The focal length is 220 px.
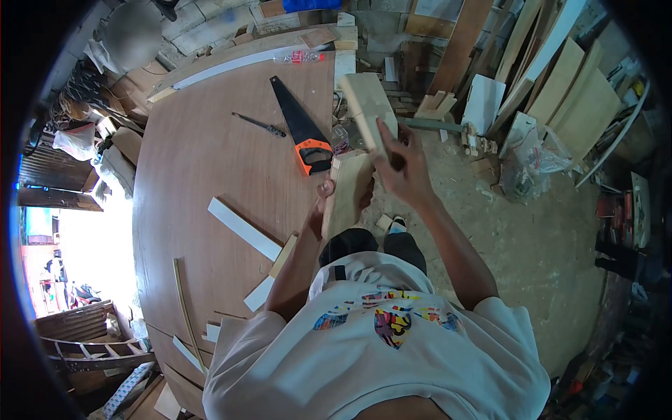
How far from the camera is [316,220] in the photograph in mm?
410

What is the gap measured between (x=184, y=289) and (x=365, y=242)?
88.4cm

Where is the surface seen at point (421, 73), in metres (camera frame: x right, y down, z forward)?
(0.567, -1.107, 1.317)

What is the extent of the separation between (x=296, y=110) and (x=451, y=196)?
126.5cm

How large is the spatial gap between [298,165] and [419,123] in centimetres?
121.7

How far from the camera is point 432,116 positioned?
1.388 meters

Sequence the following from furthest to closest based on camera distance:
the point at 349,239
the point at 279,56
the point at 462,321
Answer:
the point at 279,56
the point at 349,239
the point at 462,321

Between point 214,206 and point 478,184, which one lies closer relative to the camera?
point 214,206

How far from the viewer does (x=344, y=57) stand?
0.756 meters

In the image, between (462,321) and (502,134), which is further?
(502,134)

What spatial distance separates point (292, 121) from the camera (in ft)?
2.471

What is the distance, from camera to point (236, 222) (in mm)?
743

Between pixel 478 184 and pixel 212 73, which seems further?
pixel 478 184

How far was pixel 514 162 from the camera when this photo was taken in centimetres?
119.0

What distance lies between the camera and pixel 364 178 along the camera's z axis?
37.2 centimetres

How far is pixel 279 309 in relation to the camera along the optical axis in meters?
0.373

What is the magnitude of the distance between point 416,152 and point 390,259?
31.5 centimetres

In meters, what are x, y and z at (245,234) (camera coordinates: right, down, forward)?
(-0.382, 0.065, 0.737)

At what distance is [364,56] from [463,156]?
1.117 metres

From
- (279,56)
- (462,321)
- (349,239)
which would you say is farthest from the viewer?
(279,56)

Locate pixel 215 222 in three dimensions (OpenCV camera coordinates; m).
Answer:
(-0.531, 0.022, 0.752)

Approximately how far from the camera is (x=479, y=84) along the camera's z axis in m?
1.134

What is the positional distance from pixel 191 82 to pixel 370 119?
3.997 ft
